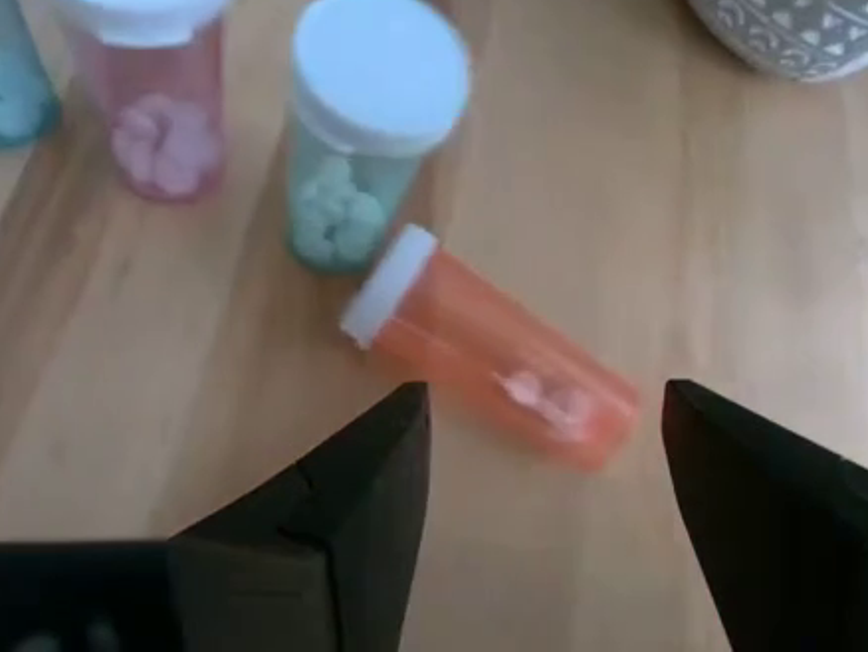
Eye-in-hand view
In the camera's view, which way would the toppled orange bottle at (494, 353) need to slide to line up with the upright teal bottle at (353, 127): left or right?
left

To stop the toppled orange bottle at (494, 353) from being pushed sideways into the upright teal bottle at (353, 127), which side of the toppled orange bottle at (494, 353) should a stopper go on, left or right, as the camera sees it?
left

